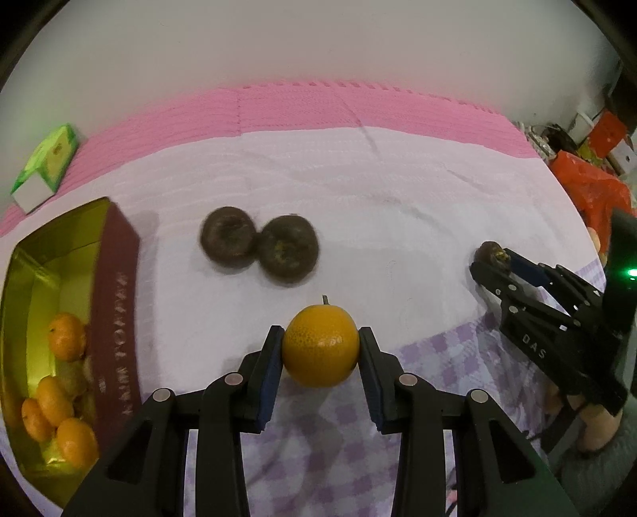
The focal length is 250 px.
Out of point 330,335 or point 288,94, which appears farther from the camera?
point 288,94

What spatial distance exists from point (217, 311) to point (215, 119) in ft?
0.81

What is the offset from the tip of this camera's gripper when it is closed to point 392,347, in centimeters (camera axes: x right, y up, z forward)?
(4.8, -1.6, 1.8)

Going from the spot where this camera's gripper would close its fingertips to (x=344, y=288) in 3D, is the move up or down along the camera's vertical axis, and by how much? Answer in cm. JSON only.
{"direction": "up", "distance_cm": 2.1}

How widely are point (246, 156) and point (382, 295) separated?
181mm

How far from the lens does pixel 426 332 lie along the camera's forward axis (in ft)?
0.51

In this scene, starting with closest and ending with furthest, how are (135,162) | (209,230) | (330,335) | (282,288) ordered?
(330,335) → (209,230) → (282,288) → (135,162)

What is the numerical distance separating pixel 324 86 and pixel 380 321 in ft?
1.17

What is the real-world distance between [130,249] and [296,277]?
5.20 inches

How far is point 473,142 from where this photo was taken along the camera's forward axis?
0.30 meters

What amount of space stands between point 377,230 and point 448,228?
0.07 m

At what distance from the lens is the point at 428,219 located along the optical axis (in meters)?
0.20

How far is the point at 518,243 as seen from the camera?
209 millimetres

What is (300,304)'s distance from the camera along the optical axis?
0.16m

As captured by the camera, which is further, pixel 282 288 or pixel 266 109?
pixel 266 109

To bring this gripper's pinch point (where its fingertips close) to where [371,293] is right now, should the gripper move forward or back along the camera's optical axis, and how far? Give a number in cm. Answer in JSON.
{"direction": "forward", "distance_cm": 3.5}

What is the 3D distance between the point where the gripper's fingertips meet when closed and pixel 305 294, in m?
0.04

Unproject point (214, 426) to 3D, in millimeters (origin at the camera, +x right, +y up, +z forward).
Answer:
(-30, -44, 54)

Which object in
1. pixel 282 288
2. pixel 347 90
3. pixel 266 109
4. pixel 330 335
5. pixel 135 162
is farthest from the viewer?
pixel 347 90

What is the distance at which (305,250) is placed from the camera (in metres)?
0.14

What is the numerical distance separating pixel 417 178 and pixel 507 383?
21.3 centimetres

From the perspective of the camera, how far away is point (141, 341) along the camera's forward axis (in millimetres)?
130

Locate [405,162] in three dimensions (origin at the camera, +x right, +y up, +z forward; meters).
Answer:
(0.094, 0.117, 0.237)

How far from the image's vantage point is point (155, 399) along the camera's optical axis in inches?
2.38

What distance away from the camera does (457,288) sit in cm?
17.3

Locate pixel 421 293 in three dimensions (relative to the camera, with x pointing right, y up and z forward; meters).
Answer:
(0.075, -0.018, 0.169)

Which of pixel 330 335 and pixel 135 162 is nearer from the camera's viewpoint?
pixel 330 335
